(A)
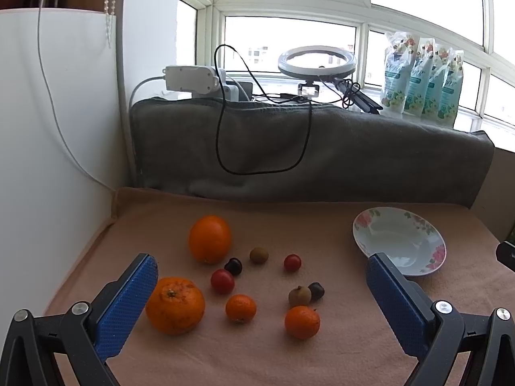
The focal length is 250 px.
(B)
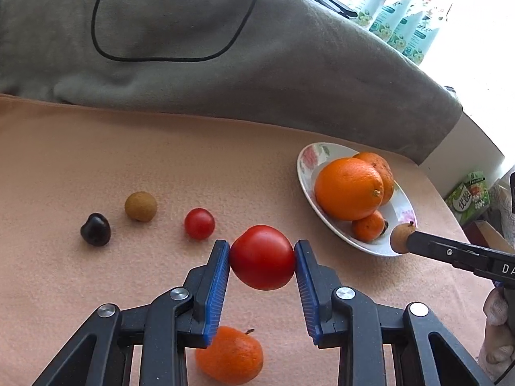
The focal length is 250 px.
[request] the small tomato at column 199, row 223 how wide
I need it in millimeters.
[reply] 26
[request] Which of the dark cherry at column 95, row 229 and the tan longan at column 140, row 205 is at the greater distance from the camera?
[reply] tan longan
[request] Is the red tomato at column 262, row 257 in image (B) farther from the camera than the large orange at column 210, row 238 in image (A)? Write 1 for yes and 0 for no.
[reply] 0
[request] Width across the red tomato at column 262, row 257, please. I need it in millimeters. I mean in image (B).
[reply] 33
